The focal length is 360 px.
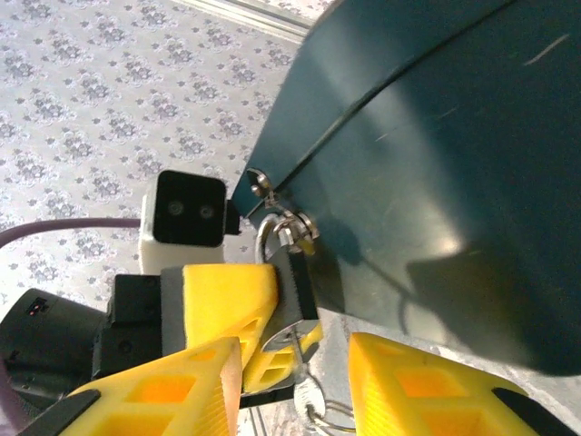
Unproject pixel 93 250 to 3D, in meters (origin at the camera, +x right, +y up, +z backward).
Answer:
(-0.364, -0.059, -0.649)

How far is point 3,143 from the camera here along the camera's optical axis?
62.5 cm

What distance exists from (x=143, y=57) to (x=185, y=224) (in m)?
0.621

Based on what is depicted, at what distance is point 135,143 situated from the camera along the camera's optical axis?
0.674 m

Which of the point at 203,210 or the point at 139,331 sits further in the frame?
the point at 203,210

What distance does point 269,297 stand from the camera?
0.398ft

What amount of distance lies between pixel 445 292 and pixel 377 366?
0.077 feet

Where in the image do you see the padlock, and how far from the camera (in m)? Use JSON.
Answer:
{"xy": [293, 295], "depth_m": 0.116}

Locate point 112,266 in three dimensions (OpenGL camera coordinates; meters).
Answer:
(-0.333, -0.089, -0.654)

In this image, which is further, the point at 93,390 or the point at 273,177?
the point at 273,177

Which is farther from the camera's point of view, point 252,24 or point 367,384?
point 252,24

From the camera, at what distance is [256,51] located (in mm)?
732

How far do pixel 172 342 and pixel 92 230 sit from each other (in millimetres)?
606

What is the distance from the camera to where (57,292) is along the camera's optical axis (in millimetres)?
632

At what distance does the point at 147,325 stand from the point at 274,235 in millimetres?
82

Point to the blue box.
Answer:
(437, 137)

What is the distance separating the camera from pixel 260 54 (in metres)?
0.734

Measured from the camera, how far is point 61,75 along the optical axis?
2.136 ft

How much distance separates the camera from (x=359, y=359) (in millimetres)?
81

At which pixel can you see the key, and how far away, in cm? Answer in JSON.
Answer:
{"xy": [296, 350], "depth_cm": 13.6}
